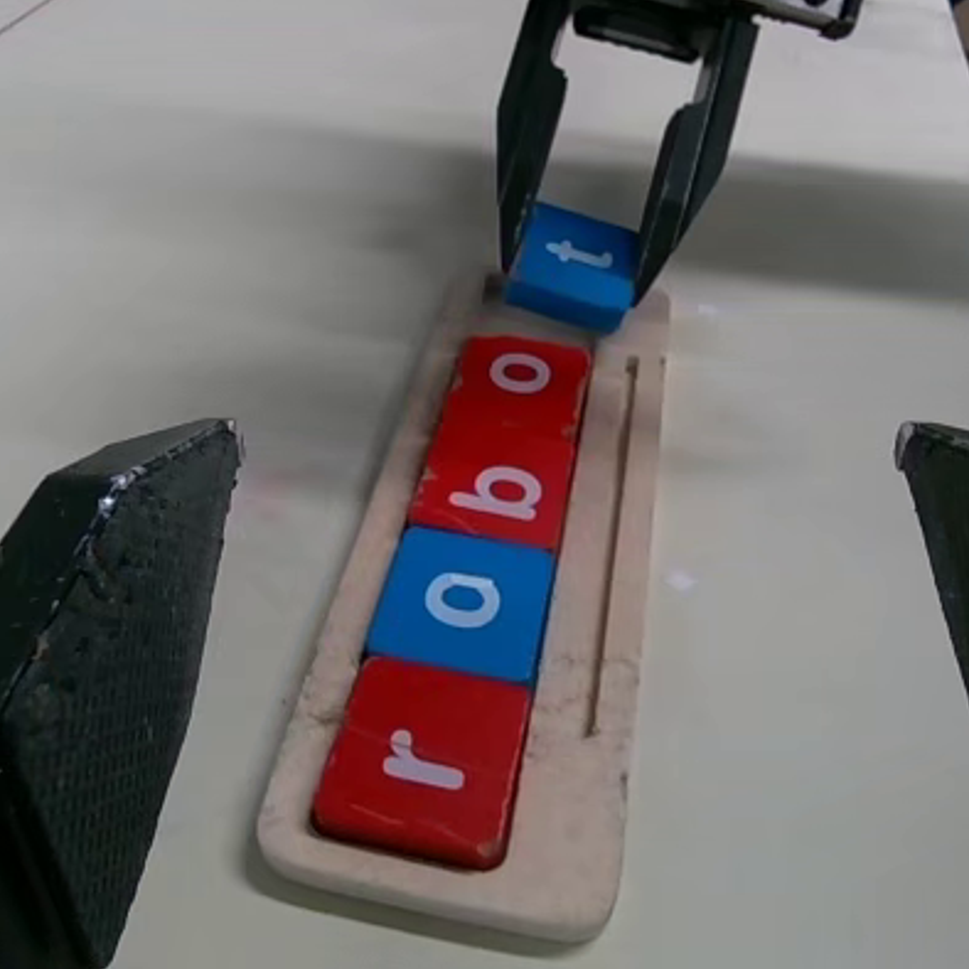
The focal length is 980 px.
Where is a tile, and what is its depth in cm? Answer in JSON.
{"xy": [424, 761], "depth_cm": 16.5}
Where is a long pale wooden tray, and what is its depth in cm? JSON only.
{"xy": [557, 884], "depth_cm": 15.6}
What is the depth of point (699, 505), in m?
0.223
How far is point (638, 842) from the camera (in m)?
0.166
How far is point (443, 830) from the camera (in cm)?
15.7
